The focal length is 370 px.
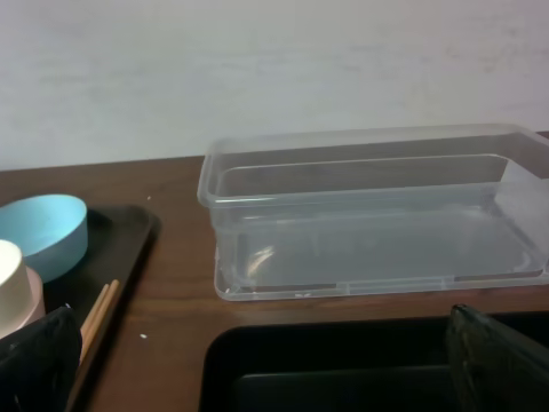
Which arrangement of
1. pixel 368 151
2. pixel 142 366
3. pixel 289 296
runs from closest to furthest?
pixel 142 366, pixel 289 296, pixel 368 151

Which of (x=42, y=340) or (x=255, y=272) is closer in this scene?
(x=42, y=340)

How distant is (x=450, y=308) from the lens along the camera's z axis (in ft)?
1.03

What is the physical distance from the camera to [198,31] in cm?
51.5

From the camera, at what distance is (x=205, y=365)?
231 millimetres

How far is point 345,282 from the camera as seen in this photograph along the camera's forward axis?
13.37 inches

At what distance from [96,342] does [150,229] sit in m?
0.16

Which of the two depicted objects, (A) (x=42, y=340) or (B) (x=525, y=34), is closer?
(A) (x=42, y=340)

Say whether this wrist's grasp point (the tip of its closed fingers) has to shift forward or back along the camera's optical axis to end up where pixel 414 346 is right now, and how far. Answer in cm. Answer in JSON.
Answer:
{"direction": "forward", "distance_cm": 16.5}

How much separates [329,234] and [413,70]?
1.228 feet

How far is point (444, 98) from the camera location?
59.2 cm

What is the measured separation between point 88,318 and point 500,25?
2.106 feet

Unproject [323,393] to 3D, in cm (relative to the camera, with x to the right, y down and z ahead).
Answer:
(3.3, 12.6, 25.2)

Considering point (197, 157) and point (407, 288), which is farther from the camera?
point (197, 157)

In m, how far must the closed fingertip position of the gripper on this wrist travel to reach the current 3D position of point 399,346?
0.20

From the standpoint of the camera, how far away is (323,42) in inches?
21.10

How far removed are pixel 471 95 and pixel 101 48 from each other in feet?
1.85

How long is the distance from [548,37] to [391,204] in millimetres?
472

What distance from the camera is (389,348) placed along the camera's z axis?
26.0 cm

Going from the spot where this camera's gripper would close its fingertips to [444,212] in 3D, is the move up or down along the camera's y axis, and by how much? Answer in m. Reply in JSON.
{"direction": "up", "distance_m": 0.029}

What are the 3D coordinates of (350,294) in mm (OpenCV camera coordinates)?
(66, 78, 329)

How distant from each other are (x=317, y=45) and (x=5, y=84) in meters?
0.47

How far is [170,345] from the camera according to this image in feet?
0.96

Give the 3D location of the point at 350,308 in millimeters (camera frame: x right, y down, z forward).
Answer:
(64, 87, 318)

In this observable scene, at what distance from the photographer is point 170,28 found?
510mm

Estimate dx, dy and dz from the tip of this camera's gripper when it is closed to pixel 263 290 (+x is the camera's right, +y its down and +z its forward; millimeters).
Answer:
(-5, 41, 241)

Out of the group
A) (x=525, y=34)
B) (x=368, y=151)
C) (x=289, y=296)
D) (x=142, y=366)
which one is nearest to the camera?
(x=142, y=366)
